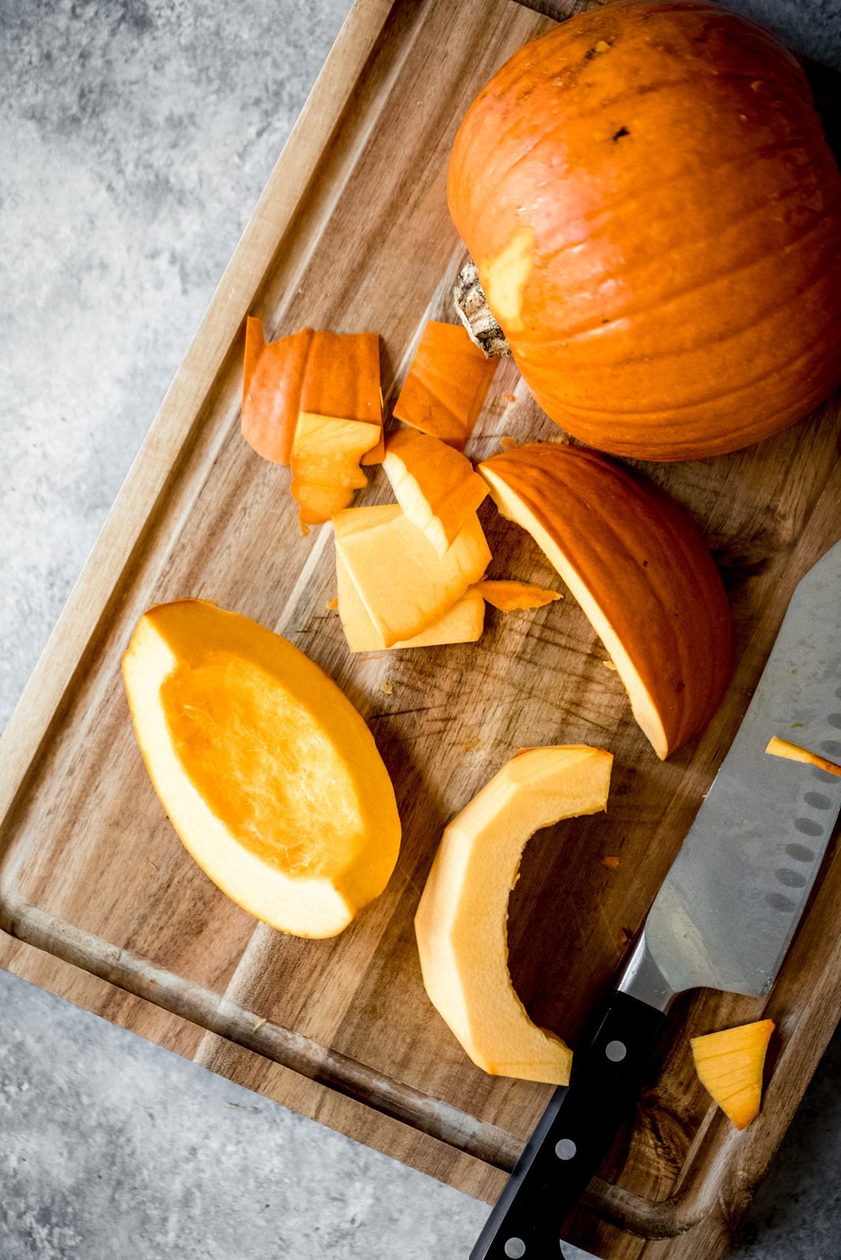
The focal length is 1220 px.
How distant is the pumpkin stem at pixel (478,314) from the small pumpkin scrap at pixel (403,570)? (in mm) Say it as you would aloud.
One hundred one millimetres
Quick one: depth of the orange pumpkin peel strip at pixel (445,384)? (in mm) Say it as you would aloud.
Four hundred eighty-three millimetres
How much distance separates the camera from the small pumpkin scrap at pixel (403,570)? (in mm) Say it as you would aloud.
Four hundred seventy millimetres
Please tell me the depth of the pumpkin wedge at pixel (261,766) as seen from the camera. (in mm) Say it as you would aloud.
Four hundred seventy-eight millimetres
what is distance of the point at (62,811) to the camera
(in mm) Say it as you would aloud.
Five hundred one millimetres
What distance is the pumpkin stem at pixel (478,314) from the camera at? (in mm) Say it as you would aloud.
Four hundred sixty-one millimetres
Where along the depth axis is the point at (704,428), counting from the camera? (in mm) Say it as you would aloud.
Four hundred twenty-nine millimetres
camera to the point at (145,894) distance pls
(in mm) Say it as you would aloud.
Four hundred ninety-nine millimetres
